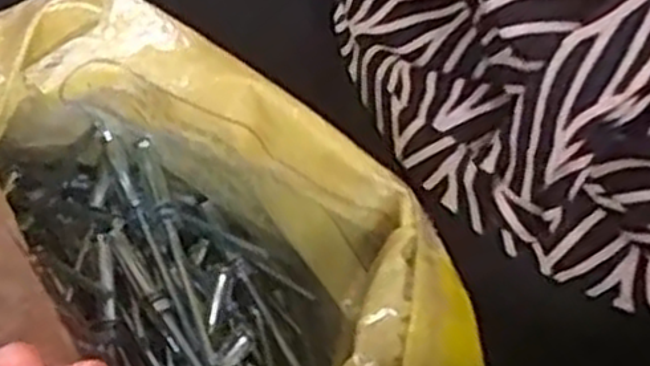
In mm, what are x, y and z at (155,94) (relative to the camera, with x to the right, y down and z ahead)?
(-76, -40, 425)

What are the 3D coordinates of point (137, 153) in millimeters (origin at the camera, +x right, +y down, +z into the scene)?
(-109, -18, 550)

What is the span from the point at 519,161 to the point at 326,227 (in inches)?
4.89

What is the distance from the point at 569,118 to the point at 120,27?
0.702ft

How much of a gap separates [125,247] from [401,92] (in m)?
0.191

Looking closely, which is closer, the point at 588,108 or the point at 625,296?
the point at 588,108

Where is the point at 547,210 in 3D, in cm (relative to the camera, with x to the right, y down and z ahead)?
(7.5, 1.0, 33.6)

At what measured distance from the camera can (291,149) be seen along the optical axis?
40.4 centimetres

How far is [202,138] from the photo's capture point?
433 mm

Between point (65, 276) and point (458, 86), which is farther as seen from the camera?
point (65, 276)

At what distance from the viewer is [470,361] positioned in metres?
0.387

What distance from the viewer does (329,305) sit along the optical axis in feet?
1.662

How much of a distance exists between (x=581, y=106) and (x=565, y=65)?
13 millimetres

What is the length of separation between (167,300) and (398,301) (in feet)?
0.540

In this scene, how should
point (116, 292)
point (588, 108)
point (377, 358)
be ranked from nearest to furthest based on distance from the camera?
point (588, 108), point (377, 358), point (116, 292)

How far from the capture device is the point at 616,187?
311 mm

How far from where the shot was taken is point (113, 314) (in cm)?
48.6

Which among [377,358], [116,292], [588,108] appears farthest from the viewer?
[116,292]

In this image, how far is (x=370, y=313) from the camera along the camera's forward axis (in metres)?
0.363

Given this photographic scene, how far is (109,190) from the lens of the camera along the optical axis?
54.6 cm

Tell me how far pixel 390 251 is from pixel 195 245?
20.5cm

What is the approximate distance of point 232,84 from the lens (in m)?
0.400

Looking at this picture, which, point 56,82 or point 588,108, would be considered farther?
point 56,82
